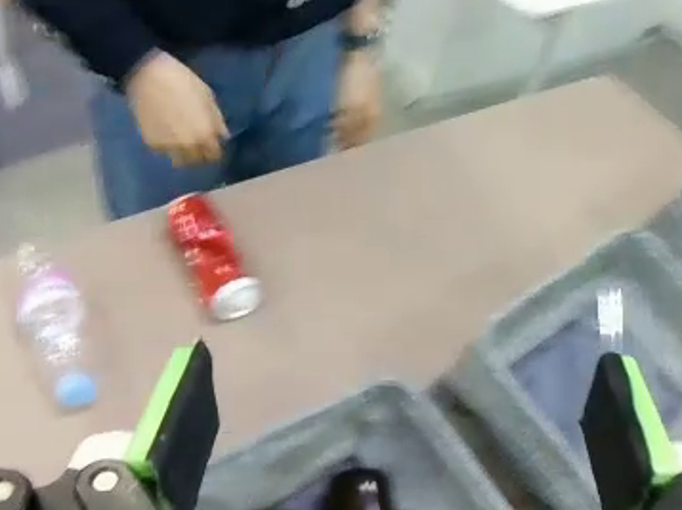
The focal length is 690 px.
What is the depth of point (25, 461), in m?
0.502
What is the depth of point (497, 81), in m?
2.697
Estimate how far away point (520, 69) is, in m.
2.700
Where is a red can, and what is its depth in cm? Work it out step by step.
Location: (199, 235)
Edges: (189, 269), (234, 243)
Span in the image = sqrt((234 - 189)**2 + (269 - 243)**2) = 52 px
Physical span ~ 5.1 cm
Distance from the camera = focal length * physical span / span in the image = 690 * 5.1 / 52 = 67.7 cm
